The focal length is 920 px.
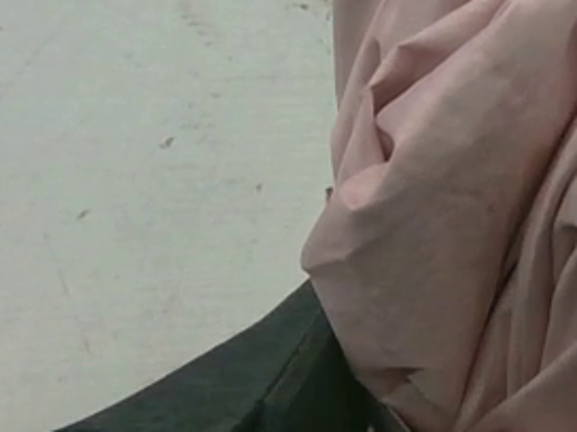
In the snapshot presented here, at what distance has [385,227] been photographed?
9.4cm

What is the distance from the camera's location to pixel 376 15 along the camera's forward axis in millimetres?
105

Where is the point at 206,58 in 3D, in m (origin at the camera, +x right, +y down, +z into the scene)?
(-0.026, -0.055, 0.332)

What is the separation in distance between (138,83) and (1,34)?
0.216 ft

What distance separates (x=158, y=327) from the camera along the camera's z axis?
0.903 ft

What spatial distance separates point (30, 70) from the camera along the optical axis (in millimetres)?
350

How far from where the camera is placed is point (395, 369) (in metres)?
0.105

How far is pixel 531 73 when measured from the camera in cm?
8.7

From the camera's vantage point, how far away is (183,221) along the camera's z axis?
294 mm

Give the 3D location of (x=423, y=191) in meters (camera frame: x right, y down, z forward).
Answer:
(0.014, -0.002, 0.092)

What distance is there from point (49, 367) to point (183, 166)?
2.82 inches

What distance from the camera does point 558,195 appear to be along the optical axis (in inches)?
3.47

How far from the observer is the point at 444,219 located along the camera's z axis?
93 millimetres

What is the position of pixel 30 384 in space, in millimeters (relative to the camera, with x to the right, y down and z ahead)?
(-67, 45, 276)
